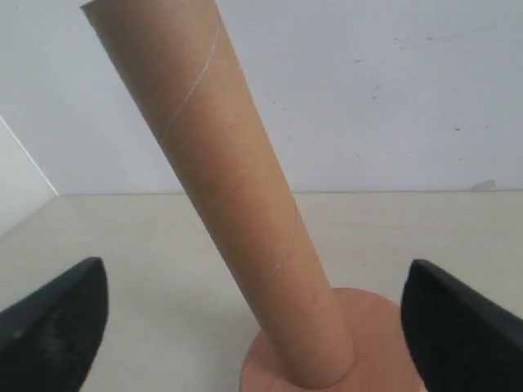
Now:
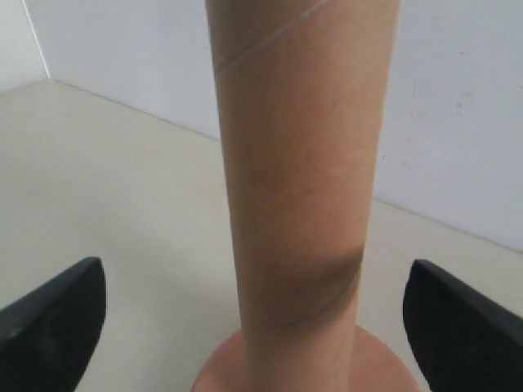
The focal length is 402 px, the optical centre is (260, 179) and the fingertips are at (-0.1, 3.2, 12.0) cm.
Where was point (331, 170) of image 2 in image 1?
[240, 172]
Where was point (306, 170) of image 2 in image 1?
[226, 177]
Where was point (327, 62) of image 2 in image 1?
[208, 118]
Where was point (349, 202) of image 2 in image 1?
[263, 186]
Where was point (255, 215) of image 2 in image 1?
[211, 215]
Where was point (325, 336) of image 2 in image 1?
[294, 281]
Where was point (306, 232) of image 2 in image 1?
[246, 213]
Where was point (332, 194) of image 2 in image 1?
[249, 186]
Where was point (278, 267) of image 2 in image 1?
[240, 242]
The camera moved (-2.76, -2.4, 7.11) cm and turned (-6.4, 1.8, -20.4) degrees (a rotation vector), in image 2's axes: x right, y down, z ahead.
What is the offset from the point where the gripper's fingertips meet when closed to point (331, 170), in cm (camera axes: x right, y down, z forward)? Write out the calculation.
Match in image 1: (240, 172)
Lens distortion: small
Without the rotation = (240, 172) rotated by (6.4, -1.8, 20.4) degrees = (239, 119)
Shift in x = 239 - 331 = -92 px
Pixels from centre = 239 - 260 = -21 px
Depth = (focal length · move right - pixels from centre · move ahead) / shift = (402 · (-2.76) - (-21) · 7.11) / (-92) = (-1109.52 - (-149.31)) / (-92) = -960.21 / (-92) = 10.4 cm
Right of the camera = (x - centre x) · depth / focal length = (331 - 260) · 10.4 / 402 = 1.8 cm
Down from the camera = (y - centre y) · depth / focal length = (170 - 179) · 10.4 / 402 = -0.2 cm
From the fingertips = (right, down, depth) - fingertips = (1.8, -0.2, 10.4) - (-0.1, 3.2, 12.0) = (1.9, -3.4, -1.6) cm
If I closed now, would that point be between the fingertips? no
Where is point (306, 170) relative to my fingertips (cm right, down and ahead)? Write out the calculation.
Match in image 1: (226, 177)
Lens distortion: small
Without the rotation = (226, 177) rotated by (6.4, -1.8, 20.4) degrees = (224, 119)
Shift in x = 224 - 306 = -82 px
Pixels from centre = 224 - 260 = -36 px
Depth = (focal length · move right - pixels from centre · move ahead) / shift = (402 · (-2.76) - (-36) · 7.11) / (-82) = (-1109.52 - (-255.96)) / (-82) = -853.56 / (-82) = 10.4 cm
Right of the camera = (x - centre x) · depth / focal length = (306 - 260) · 10.4 / 402 = 1.2 cm
Down from the camera = (y - centre y) · depth / focal length = (170 - 179) · 10.4 / 402 = -0.2 cm
From the fingertips = (right, down, depth) - fingertips = (1.2, -0.2, 10.4) - (-0.1, 3.2, 12.0) = (1.3, -3.4, -1.6) cm
If I closed now, would that point be between the fingertips? no
